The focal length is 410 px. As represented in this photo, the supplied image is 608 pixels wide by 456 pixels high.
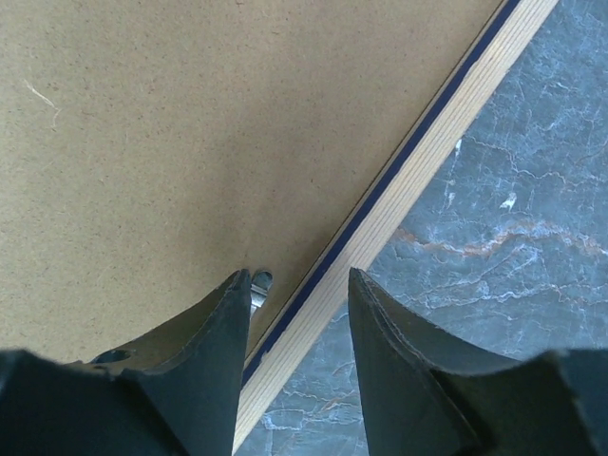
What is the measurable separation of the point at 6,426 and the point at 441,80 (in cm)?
18.2

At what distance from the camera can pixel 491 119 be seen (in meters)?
0.191

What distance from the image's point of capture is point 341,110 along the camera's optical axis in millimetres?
161

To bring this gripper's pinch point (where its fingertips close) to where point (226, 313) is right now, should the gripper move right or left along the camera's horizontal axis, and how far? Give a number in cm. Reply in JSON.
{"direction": "left", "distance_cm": 1.7}

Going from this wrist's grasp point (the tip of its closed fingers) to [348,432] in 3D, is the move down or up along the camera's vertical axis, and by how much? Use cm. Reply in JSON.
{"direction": "down", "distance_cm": 8.6}

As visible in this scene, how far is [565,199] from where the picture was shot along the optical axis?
22.4 centimetres

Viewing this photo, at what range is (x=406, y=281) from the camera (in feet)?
0.645

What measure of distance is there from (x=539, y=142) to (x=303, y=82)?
131 mm

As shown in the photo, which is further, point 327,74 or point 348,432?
point 348,432

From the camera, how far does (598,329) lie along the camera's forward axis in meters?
0.269

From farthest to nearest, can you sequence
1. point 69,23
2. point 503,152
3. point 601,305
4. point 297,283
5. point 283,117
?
point 601,305, point 503,152, point 297,283, point 283,117, point 69,23

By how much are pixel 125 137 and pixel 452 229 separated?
14.9cm

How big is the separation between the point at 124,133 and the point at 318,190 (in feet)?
0.247

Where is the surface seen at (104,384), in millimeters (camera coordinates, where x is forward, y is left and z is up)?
(43, 21, -17)

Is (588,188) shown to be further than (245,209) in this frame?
Yes

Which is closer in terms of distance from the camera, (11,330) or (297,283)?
(11,330)

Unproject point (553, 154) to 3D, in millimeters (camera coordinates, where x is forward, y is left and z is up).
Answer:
(212, -129, 38)

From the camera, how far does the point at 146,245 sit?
145 mm

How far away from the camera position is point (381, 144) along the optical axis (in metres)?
0.173

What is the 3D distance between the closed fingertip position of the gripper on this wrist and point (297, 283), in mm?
28

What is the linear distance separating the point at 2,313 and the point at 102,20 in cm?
9.7

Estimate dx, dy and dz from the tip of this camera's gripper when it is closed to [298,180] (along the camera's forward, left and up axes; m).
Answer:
(0.014, 0.000, 0.037)

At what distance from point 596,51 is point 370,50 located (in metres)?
0.130

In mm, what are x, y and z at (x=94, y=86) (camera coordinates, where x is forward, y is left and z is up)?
(122, 63, 42)

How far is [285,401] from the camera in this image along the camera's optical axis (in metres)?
0.188

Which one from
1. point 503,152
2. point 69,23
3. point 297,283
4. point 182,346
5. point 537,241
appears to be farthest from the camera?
point 537,241

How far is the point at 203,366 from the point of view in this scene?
0.077 meters
